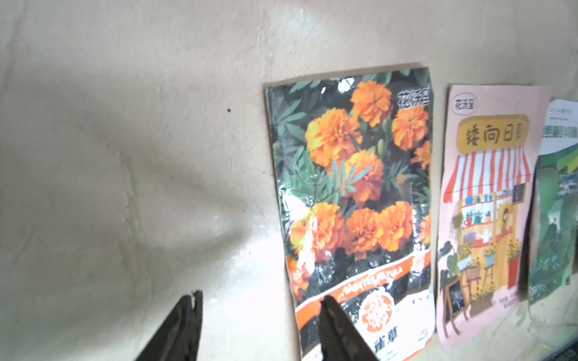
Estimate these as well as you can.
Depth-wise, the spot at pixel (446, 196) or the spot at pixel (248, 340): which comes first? The spot at pixel (248, 340).
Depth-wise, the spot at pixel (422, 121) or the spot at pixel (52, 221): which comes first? The spot at pixel (52, 221).
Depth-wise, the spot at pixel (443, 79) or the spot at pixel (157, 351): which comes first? The spot at pixel (157, 351).
